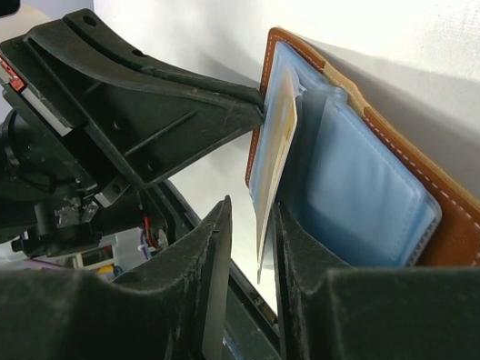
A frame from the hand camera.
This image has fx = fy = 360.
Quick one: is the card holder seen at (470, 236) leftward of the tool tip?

No.

